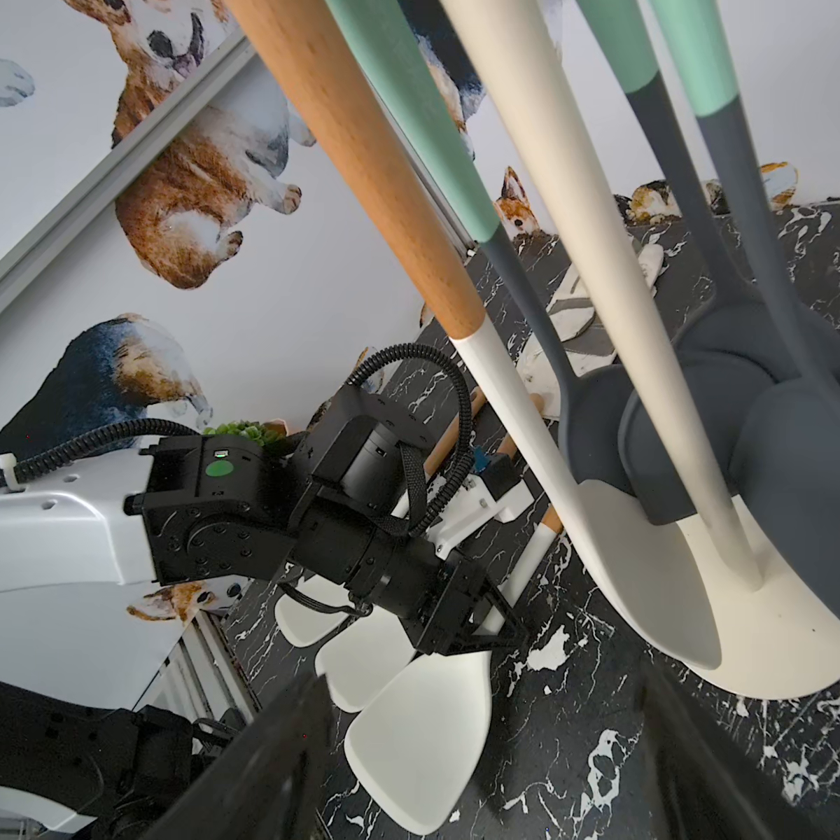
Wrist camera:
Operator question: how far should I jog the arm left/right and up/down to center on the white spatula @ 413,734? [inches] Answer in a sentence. You point straight at the white spatula @ 413,734 after moving 2.2 inches left and 10.8 inches down.
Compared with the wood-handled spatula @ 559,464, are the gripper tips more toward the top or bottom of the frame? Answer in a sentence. The gripper tips are nearer the bottom of the frame than the wood-handled spatula @ 559,464.
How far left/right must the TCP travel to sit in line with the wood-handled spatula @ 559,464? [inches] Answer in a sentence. The side-to-side move that centers the gripper on the wood-handled spatula @ 559,464 is 1.1 inches right.
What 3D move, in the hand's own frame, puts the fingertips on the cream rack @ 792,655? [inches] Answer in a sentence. In the end effector's own frame, reaching the cream rack @ 792,655 takes a move of 7.5 inches right, 6.4 inches down and 5.6 inches forward.
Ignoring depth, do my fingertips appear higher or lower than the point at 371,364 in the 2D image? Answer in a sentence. The fingertips are lower in the 2D image.
